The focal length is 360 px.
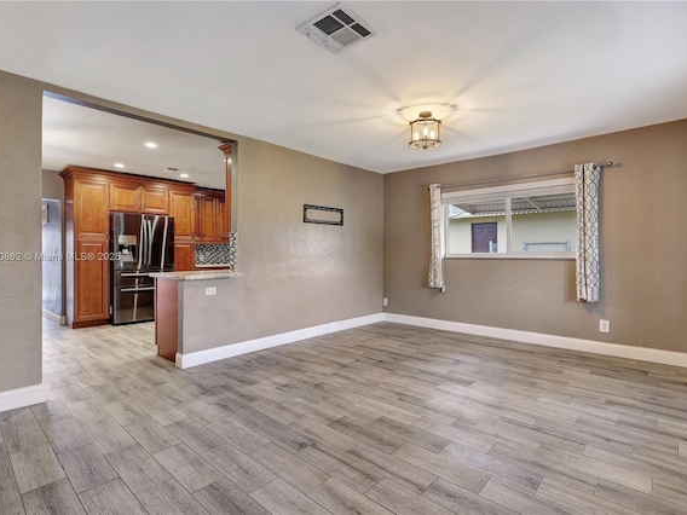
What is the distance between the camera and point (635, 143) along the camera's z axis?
144 inches

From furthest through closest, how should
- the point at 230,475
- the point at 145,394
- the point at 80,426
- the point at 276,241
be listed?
the point at 276,241 > the point at 145,394 > the point at 80,426 > the point at 230,475

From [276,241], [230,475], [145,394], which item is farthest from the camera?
[276,241]

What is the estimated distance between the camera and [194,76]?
2.65 meters

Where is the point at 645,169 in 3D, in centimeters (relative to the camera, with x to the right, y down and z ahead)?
(314, -91, 360)

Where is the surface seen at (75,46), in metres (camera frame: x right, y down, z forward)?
(-1.68, -1.33, 2.28)

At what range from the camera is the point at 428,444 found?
2.08 m

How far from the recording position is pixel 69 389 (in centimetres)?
298

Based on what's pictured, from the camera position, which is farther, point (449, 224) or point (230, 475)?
point (449, 224)

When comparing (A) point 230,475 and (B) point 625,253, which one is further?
(B) point 625,253

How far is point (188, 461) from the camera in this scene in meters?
1.95

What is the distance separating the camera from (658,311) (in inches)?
139

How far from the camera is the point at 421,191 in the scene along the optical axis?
17.7ft

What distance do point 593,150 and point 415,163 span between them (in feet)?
7.16

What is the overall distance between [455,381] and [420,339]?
152cm

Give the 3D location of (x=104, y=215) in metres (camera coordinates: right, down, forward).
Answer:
(-3.71, -0.65, 5.65)

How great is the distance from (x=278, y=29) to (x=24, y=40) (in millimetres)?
1565

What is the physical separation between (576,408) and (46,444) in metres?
3.46

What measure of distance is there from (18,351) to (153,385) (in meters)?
0.94

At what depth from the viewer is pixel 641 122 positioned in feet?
11.5

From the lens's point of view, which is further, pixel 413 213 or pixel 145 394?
pixel 413 213

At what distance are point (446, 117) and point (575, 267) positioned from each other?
234 centimetres

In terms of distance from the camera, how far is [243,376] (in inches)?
129
